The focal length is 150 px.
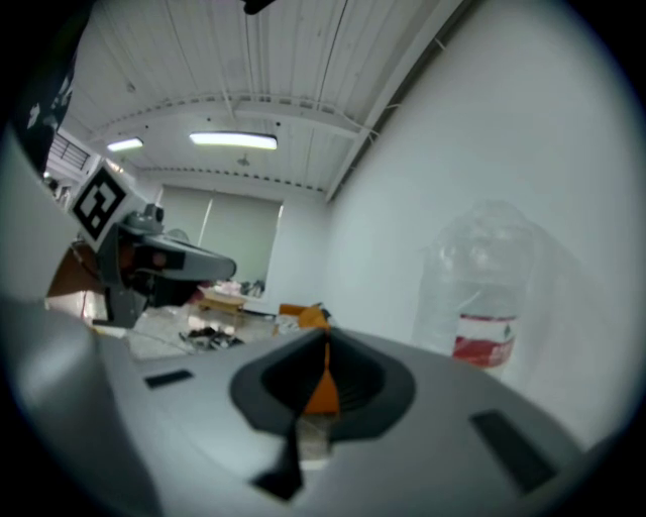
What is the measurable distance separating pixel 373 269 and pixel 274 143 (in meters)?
1.804

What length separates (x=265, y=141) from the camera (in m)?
1.512

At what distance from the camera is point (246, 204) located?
336.9 centimetres

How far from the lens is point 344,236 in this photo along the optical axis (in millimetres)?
2057

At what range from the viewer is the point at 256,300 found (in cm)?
311.8

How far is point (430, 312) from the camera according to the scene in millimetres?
301

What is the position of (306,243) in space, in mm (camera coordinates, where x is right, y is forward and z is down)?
(-466, 3270, -203)

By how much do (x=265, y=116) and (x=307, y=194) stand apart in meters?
2.045

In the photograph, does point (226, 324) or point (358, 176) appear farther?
point (226, 324)

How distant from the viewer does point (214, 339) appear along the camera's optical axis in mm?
1495

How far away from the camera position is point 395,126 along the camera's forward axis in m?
1.077

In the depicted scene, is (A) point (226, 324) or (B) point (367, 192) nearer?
(B) point (367, 192)

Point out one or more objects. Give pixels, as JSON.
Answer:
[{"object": "bottle", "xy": [489, 302]}]

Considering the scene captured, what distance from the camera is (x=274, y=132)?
69.91 inches

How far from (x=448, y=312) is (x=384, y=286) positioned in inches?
28.08

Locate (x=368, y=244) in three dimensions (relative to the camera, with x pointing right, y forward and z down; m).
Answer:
(0.357, 1.299, -0.073)

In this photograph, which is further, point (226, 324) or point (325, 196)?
point (325, 196)

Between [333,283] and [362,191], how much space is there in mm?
1277
